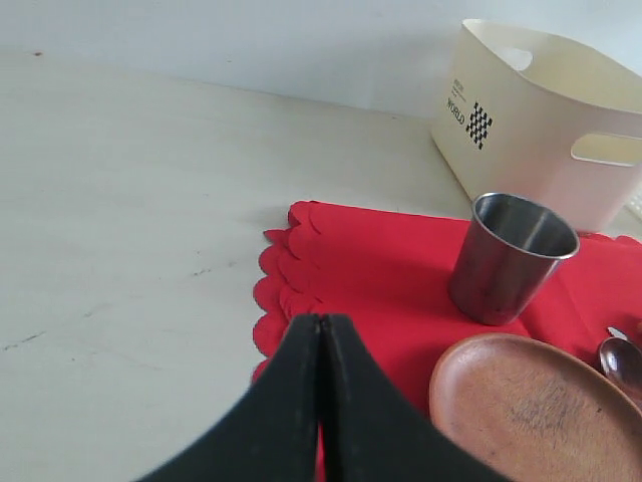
In camera coordinates, the cup has a depth of 33.0 cm.
End to end, the cup spans about 9.6 cm.
